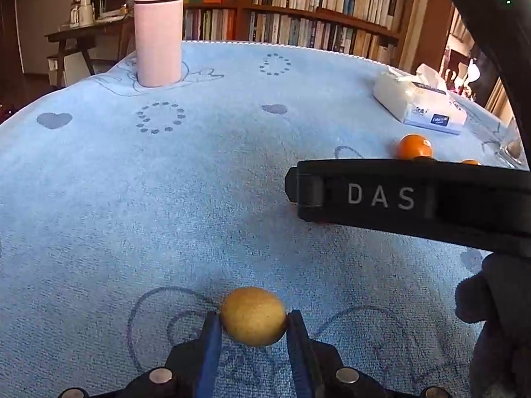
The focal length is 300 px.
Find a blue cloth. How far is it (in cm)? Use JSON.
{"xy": [80, 246], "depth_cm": 15.2}
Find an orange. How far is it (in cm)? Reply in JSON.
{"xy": [413, 146], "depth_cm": 24.7}
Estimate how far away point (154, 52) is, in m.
0.313
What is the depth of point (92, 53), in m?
2.185
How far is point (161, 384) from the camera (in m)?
0.071
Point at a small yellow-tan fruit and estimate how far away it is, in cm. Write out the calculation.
Pixel: (252, 313)
Endpoints: (221, 316), (285, 316)
Size in the image = 285 − 221 = 64 px
Physical size ≈ 2.5 cm
Depth = focal length × physical size / size in the image = 300 × 2.5 / 64 = 11.7 cm
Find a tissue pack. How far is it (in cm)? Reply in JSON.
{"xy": [419, 104], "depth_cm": 31.3}
